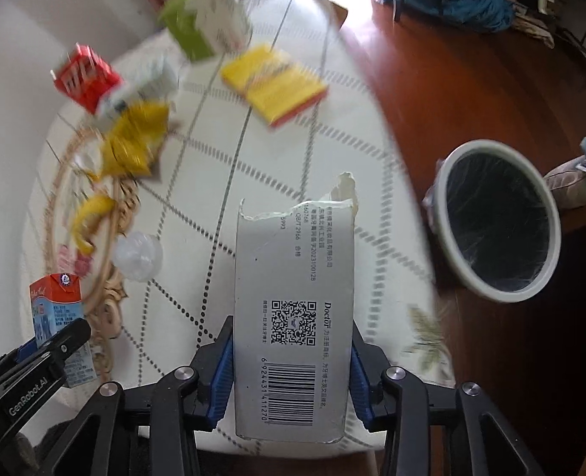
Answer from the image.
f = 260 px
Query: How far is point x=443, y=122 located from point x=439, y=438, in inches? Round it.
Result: 33
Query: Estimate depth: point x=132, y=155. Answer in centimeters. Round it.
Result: 18
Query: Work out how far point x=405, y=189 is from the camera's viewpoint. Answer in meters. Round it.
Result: 0.16
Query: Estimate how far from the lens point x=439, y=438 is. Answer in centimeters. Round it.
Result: 41
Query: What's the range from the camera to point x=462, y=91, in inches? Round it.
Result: 24
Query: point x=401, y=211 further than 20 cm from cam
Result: nope
